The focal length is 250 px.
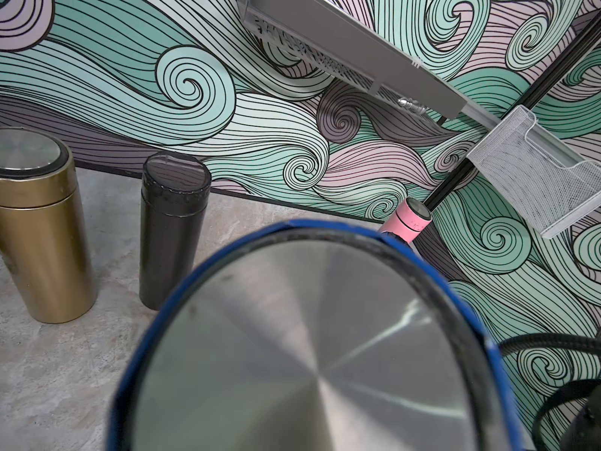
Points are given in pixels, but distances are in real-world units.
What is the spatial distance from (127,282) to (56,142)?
23.1 cm

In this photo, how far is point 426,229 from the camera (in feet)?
2.843

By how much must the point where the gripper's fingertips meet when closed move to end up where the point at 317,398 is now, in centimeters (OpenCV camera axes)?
(0.0, -0.3, -1.9)

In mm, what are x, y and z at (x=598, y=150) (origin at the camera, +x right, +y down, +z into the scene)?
(659, -155, 524)

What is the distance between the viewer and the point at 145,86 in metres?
0.469

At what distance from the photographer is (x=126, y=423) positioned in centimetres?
7.9

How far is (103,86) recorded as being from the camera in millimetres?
455

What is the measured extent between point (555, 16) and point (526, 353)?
726 millimetres

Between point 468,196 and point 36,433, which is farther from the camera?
point 468,196

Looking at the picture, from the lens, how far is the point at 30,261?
9.91 inches

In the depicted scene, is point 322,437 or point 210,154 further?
point 210,154

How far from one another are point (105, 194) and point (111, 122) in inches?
5.08

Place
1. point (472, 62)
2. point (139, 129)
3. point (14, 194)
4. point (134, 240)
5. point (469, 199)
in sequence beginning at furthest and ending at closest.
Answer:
point (469, 199) > point (472, 62) > point (139, 129) > point (134, 240) > point (14, 194)

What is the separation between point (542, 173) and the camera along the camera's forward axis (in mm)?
553

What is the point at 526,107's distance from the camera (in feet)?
2.088

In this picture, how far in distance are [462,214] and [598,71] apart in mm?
405

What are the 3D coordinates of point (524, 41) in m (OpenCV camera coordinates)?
(0.506, -0.387, 0.548)

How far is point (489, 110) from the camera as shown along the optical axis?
2.139 feet

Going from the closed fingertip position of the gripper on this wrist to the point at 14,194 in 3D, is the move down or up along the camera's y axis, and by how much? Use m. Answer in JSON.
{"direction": "up", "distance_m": 0.074}

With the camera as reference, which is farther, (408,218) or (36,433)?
(408,218)

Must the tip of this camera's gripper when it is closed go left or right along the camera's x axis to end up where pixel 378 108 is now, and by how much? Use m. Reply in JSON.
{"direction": "right", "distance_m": 0.183}

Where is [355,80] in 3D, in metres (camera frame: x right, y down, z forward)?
(0.084, -0.203, 0.379)

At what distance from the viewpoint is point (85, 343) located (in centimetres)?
33.0

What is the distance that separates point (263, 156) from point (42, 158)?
433 millimetres

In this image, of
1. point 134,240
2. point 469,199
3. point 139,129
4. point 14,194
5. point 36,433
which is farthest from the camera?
point 469,199

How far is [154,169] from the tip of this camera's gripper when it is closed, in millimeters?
241

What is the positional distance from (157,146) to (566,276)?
0.949 metres
